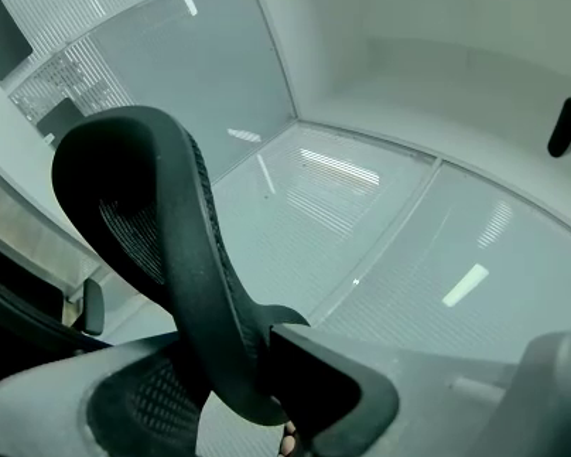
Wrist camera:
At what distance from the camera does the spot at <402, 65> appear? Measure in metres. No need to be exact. 1.96
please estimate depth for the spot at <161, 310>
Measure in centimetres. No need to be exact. 99
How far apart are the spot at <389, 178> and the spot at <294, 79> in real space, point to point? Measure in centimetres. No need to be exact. 116
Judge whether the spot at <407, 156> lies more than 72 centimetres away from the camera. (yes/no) Yes
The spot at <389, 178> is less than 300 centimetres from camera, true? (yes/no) Yes
